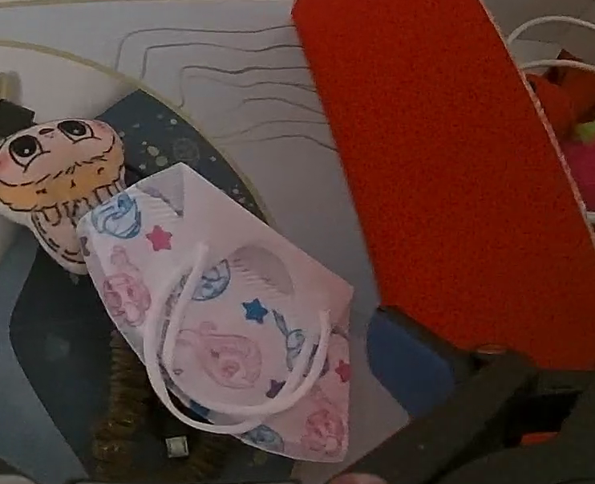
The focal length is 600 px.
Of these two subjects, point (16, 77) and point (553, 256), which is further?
point (16, 77)

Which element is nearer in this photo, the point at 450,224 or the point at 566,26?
the point at 450,224

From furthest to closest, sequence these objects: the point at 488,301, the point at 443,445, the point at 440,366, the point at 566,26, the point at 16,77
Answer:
the point at 566,26
the point at 16,77
the point at 488,301
the point at 440,366
the point at 443,445

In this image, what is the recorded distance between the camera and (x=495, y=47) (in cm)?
15.1

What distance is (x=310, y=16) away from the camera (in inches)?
10.13

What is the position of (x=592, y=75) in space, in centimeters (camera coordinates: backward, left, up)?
(-30.1, -17.1, 8.7)

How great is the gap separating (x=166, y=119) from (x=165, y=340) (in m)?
0.118

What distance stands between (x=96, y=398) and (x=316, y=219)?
107 mm

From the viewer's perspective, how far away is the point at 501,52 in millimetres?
149

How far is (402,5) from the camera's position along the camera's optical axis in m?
0.189

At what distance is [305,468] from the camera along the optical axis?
192 millimetres

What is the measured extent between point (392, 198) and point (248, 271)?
0.078 metres

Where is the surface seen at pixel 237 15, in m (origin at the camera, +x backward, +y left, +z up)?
(-0.266, 0.026, 0.105)

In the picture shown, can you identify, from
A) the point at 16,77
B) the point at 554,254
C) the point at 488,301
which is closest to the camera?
the point at 554,254

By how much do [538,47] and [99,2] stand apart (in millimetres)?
263

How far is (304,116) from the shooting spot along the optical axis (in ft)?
0.833

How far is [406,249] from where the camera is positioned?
20.9 centimetres

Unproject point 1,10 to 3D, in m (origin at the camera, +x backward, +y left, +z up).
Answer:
(-0.220, 0.125, 0.099)

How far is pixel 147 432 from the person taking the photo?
0.177 meters

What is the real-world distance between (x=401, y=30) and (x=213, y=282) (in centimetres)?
10.9

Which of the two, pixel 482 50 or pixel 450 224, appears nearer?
pixel 482 50

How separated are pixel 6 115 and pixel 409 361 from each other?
0.167m

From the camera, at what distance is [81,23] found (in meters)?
0.233
